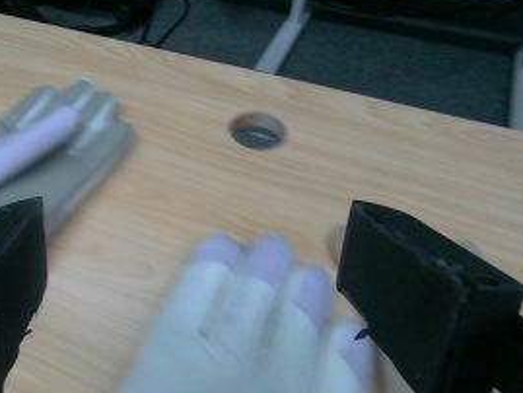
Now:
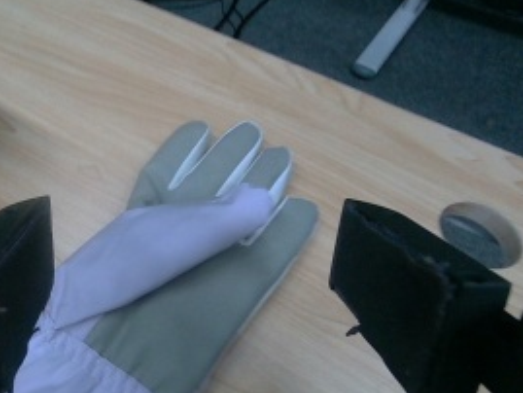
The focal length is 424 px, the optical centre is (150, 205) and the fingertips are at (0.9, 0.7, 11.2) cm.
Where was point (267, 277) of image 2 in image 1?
[87, 171]
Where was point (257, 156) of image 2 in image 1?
[86, 99]
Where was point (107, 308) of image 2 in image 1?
out of view
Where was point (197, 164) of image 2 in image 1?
[41, 110]
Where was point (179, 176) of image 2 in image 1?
[26, 119]
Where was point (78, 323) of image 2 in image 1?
out of view
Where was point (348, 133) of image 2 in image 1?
[167, 81]
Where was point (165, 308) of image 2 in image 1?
[7, 197]
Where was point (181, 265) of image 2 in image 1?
[15, 165]
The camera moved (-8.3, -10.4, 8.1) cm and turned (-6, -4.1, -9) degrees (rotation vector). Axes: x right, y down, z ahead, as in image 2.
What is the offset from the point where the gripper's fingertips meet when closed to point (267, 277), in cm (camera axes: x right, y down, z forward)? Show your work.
Same point in image 1: (87, 171)
Lens distortion: small
Without the rotation = (87, 171) rotated by (6, 4.1, 9) degrees = (127, 119)
Shift in y = 119 − 277 = -158 px
Pixels from centre = 119 − 205 = -86 px
Depth = (focal length × move down − pixels from centre × move ahead) ÷ shift = (424 × (-10.4) − (-86) × 8.1) ÷ (-158) = (-4409.6 − (-696.6)) ÷ (-158) = -3713 ÷ (-158) = 23.5 cm
Right of the camera = (x − centre x) × depth ÷ focal length = (267 − 150) × 23.5 ÷ 424 = 6.5 cm
Down from the camera = (y − centre y) × depth ÷ focal length = (277 − 205) × 23.5 ÷ 424 = 4.0 cm
From the fingertips = (right, down, depth) − fingertips = (6.5, 4.0, 23.5) − (0.9, 0.7, 11.2) = (5.6, 3.3, 12.3) cm
Between the fingers? no
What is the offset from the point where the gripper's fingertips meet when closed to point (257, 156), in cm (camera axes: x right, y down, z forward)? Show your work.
Same point in image 1: (86, 99)
Lens distortion: small
Without the rotation = (86, 99) rotated by (6, 4.1, 9) degrees = (136, 45)
Shift in x = 136 − 257 = -121 px
Pixels from centre = 136 − 150 = -14 px
Depth = (focal length × move right − pixels from centre × move ahead) ÷ shift = (424 × (-8.3) − (-14) × 8.1) ÷ (-121) = (-3519.2 − (-113.4)) ÷ (-121) = -3405.8 ÷ (-121) = 28.1 cm
Right of the camera = (x − centre x) × depth ÷ focal length = (257 − 150) × 28.1 ÷ 424 = 7.1 cm
Down from the camera = (y − centre y) × depth ÷ focal length = (156 − 205) × 28.1 ÷ 424 = -3.2 cm
From the fingertips = (right, down, depth) − fingertips = (7.1, -3.2, 28.1) − (0.9, 0.7, 11.2) = (6.2, -3.9, 16.9) cm
Between the fingers? no
